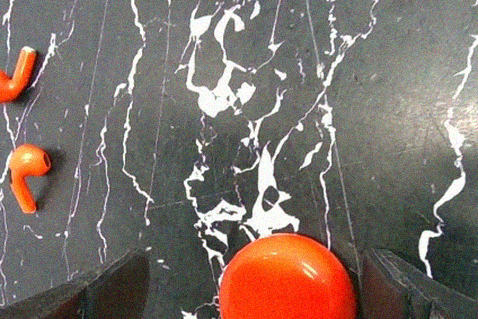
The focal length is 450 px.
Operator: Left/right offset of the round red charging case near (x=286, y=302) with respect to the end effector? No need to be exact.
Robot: 1 cm to the right
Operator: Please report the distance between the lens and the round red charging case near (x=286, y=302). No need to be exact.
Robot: 15 cm
